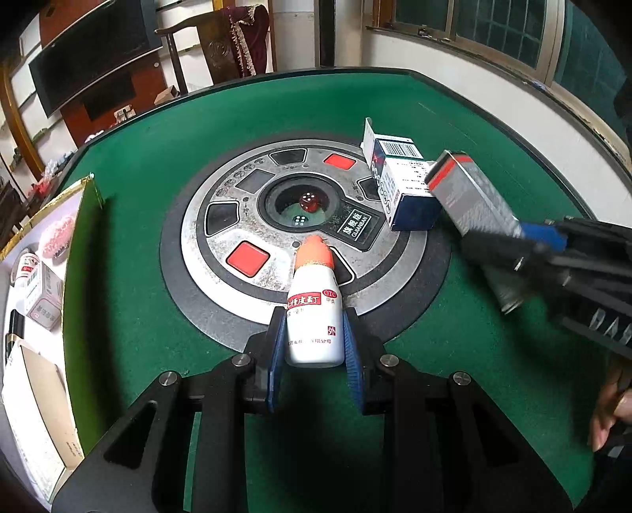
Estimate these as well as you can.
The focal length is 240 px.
Camera-to-surface at <274, 200> range? Roughly is fine.
Answer:
Around 18 cm.
What's the camera's distance to the surface at <153, 241>? Roughly is fine.
Answer:
Around 17 cm.
the surface at <190, 197> further from lens than the surface at <485, 100>
Yes or no?
Answer:
No.
